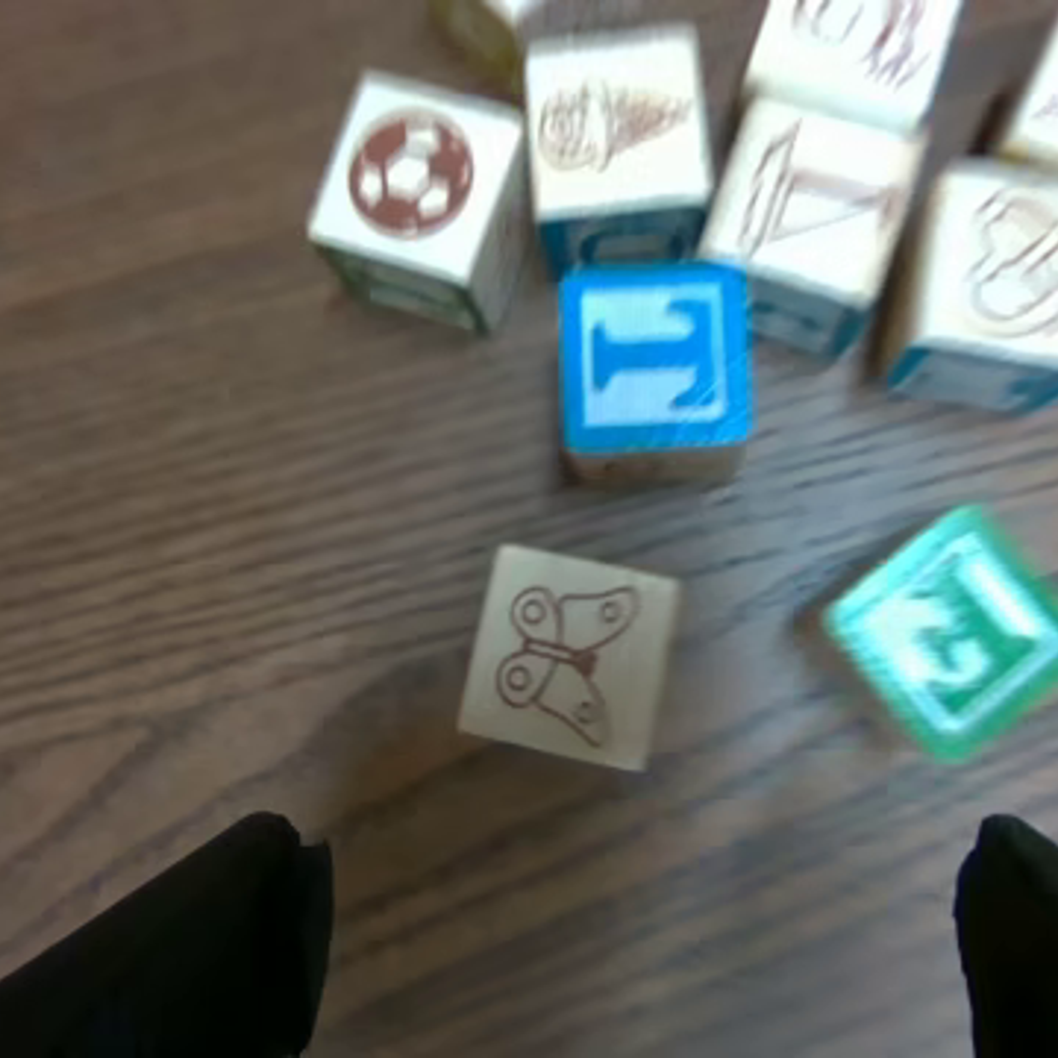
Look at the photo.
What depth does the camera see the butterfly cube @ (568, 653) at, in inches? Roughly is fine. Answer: 6 inches, roughly.
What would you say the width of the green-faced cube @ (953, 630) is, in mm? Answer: roughly 31 millimeters
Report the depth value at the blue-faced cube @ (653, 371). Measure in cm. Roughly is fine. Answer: Maybe 15 centimeters.
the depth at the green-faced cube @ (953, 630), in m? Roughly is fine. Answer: Looks like 0.15 meters.
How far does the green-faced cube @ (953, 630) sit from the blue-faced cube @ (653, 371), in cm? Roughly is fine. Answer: Straight line: 6 centimeters.
